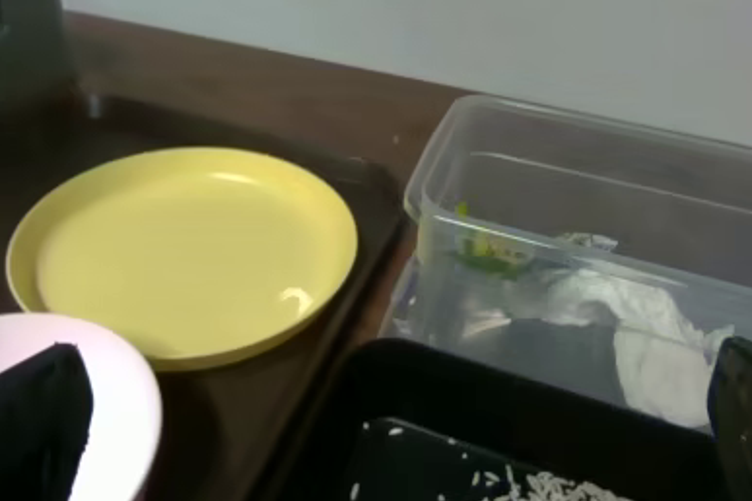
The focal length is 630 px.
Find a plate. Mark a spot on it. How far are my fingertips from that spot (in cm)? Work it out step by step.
Where the fingertips would meet: at (385, 399), depth ≈ 9.5 cm
Plate: at (187, 247), depth ≈ 36.8 cm
Forward = object depth − fingertip depth = 36.8 − 9.5 = 27.3 cm
Right of the fingertips ≈ -11.6 cm
Down from the fingertips ≈ 1.2 cm
Distance = √(forward² + right² + down²) = √(27.3² + (-11.6)² + 1.2²) = 29.7 cm
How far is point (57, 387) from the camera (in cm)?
9.0
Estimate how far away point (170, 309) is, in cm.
32.5
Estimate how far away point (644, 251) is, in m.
0.359
